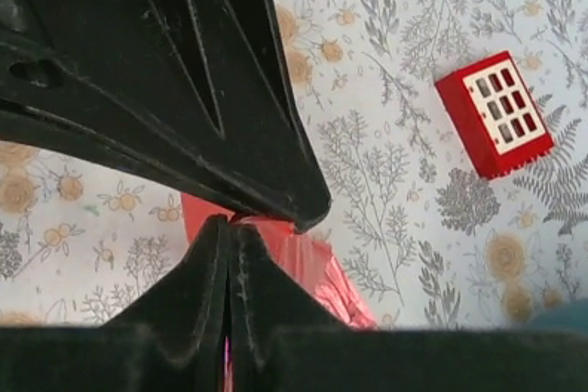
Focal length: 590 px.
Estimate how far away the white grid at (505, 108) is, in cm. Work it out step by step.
Actual size ~ 7.4 cm
Edges: (486, 68), (523, 144)
Size in the image = sqrt((523 - 486)**2 + (144 - 68)**2) = 85 px
Distance from the camera = focal length * actual size / size in the image = 590 * 7.4 / 85 = 51.4 cm
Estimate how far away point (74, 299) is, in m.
0.43
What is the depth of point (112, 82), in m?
0.11
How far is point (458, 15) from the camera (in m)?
0.56
